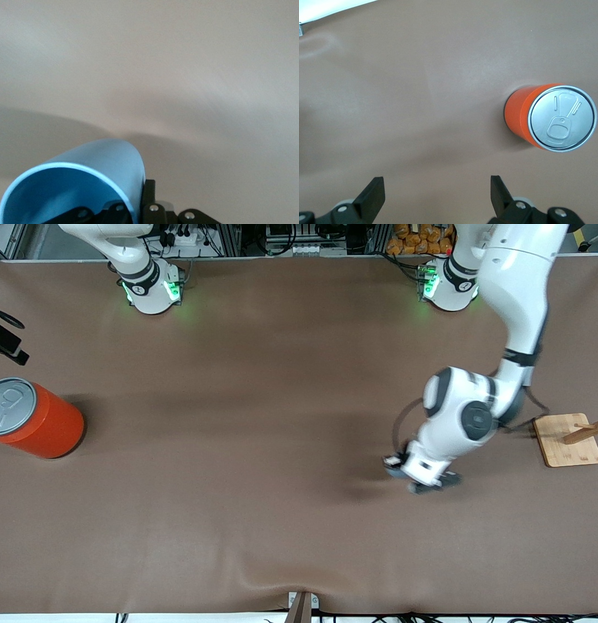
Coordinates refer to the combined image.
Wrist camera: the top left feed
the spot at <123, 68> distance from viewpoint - 0.24 meters.
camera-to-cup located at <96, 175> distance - 0.12 meters.
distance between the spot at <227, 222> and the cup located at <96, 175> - 0.25 meters.
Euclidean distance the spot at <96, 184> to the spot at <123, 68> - 0.13 meters.
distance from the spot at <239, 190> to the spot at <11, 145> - 0.29 meters.
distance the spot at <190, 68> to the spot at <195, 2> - 0.07 meters.
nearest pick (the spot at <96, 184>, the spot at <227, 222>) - The spot at <96, 184>.
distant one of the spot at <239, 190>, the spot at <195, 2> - The spot at <239, 190>.
